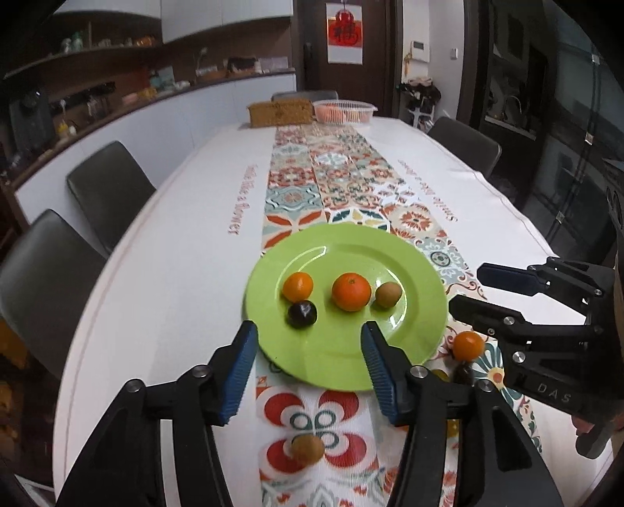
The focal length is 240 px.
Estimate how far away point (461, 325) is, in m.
0.228
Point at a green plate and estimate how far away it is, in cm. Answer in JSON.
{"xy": [335, 359], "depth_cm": 20.2}
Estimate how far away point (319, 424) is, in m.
0.172
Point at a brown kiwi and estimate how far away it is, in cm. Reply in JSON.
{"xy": [388, 295], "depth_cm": 23.4}
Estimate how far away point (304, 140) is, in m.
0.670
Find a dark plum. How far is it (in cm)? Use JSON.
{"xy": [301, 314], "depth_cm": 22.3}
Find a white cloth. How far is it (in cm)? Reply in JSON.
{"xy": [176, 273], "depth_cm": 29.9}
